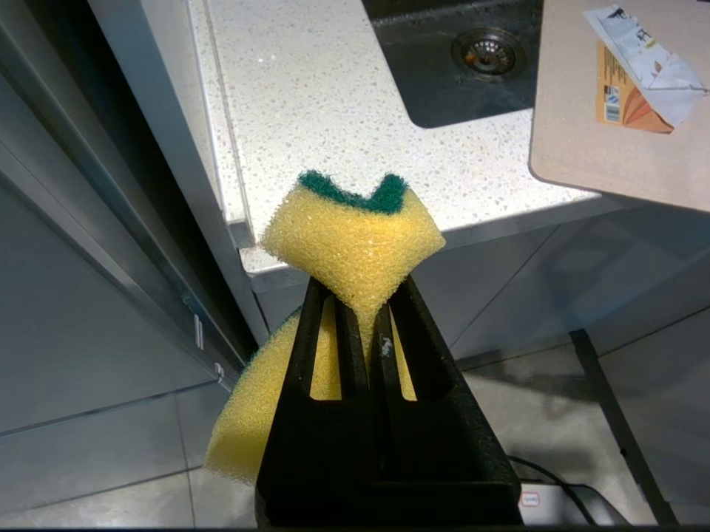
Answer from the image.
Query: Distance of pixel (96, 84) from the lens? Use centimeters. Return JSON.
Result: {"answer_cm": 20.8}
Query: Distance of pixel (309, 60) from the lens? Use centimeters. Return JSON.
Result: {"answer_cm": 44.3}
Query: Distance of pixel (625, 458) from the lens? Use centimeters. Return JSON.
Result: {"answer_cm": 112.9}
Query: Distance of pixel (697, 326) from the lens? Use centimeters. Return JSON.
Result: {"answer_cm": 83.2}
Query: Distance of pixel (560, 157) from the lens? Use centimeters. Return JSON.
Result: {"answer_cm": 40.9}
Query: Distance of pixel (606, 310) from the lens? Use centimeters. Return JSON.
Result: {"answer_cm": 91.8}
